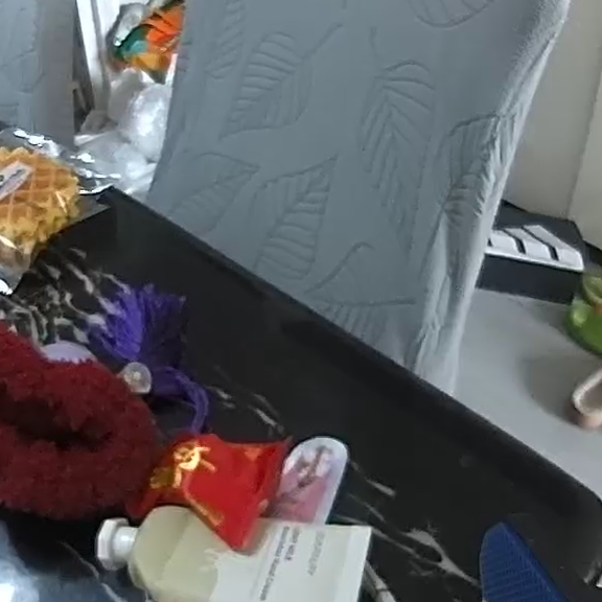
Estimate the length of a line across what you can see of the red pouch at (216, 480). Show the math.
Actual size: about 4.7 cm
Opposite edges: (160, 463), (271, 497)
Size in pixels = sqrt((271 - 160)^2 + (497 - 463)^2) = 116 px
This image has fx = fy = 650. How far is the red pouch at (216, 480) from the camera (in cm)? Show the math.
Depth = focal length * actual size / size in pixels = 650 * 4.7 / 116 = 26.3 cm
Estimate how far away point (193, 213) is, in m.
0.73
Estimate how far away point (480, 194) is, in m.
0.50
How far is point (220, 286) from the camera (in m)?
0.40
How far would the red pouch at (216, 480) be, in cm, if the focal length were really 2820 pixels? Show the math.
Depth = focal length * actual size / size in pixels = 2820 * 4.7 / 116 = 114.3 cm
